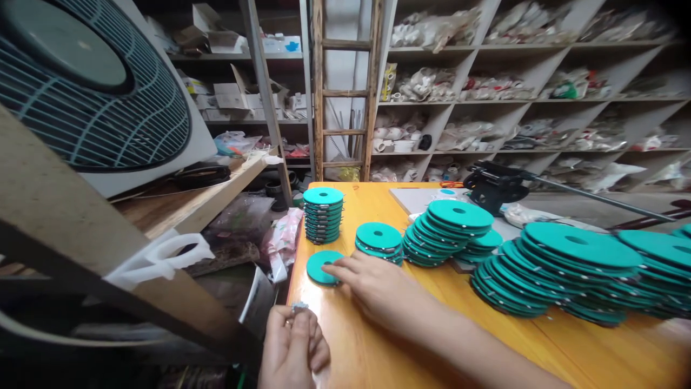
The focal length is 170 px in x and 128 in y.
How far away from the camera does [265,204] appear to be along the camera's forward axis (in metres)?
0.594

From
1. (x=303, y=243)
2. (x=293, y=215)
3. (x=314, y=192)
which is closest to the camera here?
(x=314, y=192)

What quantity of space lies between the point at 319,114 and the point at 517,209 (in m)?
1.042

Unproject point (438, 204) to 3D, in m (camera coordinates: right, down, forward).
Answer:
(0.145, 0.020, 0.299)

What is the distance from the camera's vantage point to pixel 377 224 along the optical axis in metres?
0.348

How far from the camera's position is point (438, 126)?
136.8 centimetres

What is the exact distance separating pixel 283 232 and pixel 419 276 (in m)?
0.307

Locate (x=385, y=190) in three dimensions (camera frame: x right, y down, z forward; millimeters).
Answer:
(144, -18, 663)

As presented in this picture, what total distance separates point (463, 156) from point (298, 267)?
2112mm

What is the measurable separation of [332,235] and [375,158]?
155.7 centimetres

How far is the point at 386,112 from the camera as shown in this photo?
130.0 centimetres

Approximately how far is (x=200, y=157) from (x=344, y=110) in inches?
50.33

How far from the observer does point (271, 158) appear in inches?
13.36

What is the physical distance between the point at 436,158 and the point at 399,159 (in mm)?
428

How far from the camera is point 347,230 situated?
1.413ft

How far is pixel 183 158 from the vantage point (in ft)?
0.781

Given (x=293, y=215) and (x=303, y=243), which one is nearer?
(x=303, y=243)

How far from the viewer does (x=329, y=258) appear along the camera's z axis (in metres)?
0.331

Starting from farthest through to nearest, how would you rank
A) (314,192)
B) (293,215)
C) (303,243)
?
(293,215) → (303,243) → (314,192)

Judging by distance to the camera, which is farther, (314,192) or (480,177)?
(480,177)

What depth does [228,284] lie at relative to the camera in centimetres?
30.2

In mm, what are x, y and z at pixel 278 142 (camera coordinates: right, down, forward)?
(-179, -184, 439)
